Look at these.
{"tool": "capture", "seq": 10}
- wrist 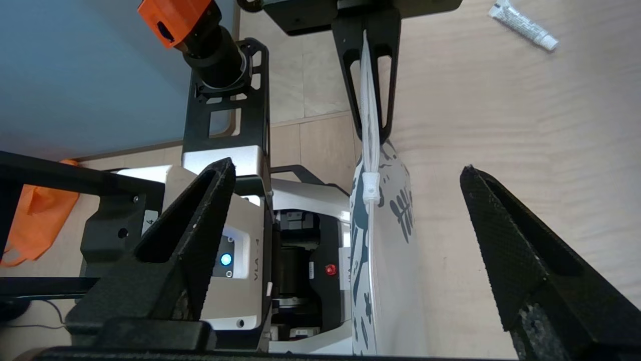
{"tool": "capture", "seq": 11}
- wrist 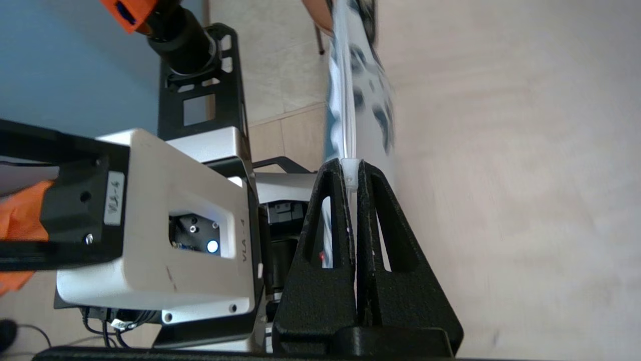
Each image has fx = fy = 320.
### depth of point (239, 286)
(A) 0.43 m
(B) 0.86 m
(A)

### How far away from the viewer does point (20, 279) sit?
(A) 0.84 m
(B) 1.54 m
(B)

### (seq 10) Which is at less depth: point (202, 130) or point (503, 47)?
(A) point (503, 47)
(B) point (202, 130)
(A)

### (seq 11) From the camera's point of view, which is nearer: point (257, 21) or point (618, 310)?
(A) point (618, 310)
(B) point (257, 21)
(A)

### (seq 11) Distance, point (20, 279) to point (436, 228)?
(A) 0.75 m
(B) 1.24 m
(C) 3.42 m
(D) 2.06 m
(D)

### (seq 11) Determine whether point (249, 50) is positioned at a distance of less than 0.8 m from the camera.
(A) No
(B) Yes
(A)

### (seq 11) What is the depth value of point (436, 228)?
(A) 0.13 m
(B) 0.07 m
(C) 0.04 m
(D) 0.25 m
(D)

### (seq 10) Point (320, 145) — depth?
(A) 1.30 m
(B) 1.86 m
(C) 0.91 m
(A)

